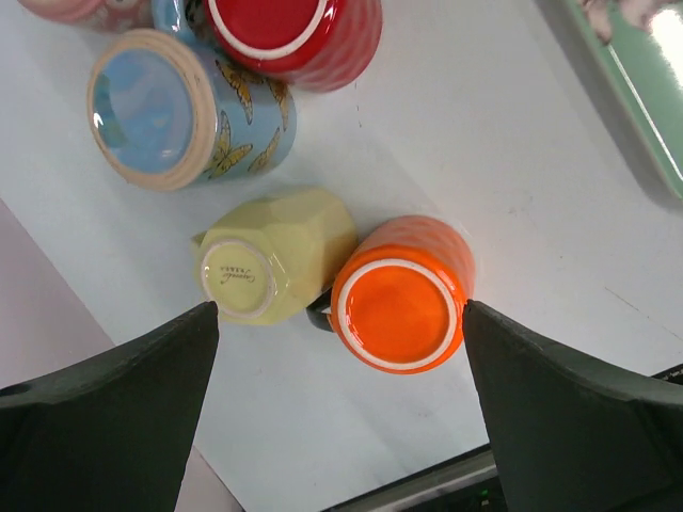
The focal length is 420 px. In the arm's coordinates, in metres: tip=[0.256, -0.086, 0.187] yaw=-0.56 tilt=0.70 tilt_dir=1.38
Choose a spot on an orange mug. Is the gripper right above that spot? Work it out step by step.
Orange mug: at (397, 298)
Spot straight below the gripper: (389, 254)
Offset right in the image ≈ 0.005 m
Offset up in the image ≈ -0.026 m
Image right, in the arm's axes = (cos(yaw), sin(yaw)) = (cos(-0.56), sin(-0.56)) = (0.847, -0.531)
Image up, in the arm's axes = (-sin(yaw), cos(yaw)) = (0.531, 0.847)
Move = offset right × image right + offset up × image up = 0.005 × (0.847, -0.531) + (-0.026) × (0.531, 0.847) = (-0.010, -0.025) m
New position = tip + move = (0.256, -0.086) + (-0.010, -0.025) = (0.246, -0.111) m
Distance to move = √((-0.010)² + (-0.025)²) = 0.027 m
Lined up (within 0.02 m)? 0.027 ≥ 0.02, so no
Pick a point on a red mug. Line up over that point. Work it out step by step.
Red mug: at (316, 45)
Spot straight below the gripper: (389, 254)
Offset right in the image ≈ -0.040 m
Offset up in the image ≈ 0.111 m
Image right, in the arm's axes = (cos(yaw), sin(yaw)) = (cos(-0.56), sin(-0.56)) = (0.847, -0.531)
Image up, in the arm's axes = (-sin(yaw), cos(yaw)) = (0.531, 0.847)
Move = offset right × image right + offset up × image up = -0.040 × (0.847, -0.531) + 0.111 × (0.531, 0.847) = (0.025, 0.115) m
New position = tip + move = (0.256, -0.086) + (0.025, 0.115) = (0.281, 0.029) m
Distance to move = √(0.025² + 0.115²) = 0.118 m
Lined up already (within 0.02 m)? 0.118 ≥ 0.02, so no
